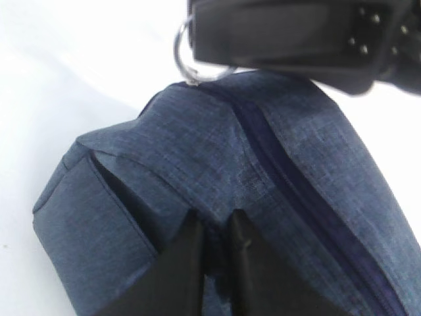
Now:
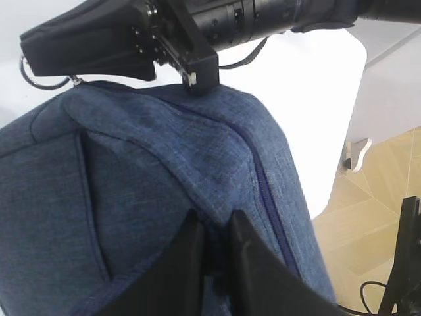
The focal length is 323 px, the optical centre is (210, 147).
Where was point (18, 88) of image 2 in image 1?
[117, 66]
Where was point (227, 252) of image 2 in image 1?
on the gripper
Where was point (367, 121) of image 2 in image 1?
out of view
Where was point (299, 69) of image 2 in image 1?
[413, 106]
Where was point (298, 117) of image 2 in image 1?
[410, 162]
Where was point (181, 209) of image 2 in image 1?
moved
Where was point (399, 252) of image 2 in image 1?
out of view
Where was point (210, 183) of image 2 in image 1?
moved
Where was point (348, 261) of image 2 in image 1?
out of view
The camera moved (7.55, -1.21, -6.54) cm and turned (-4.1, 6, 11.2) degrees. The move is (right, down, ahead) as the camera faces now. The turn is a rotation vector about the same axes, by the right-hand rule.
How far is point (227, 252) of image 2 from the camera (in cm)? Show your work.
Same point in image 1: it moves with the camera, so can't triangulate
Depth ≈ 10.0 cm
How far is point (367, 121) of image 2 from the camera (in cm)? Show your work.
Same point in image 1: out of view, so can't triangulate
Depth ≈ 139.9 cm
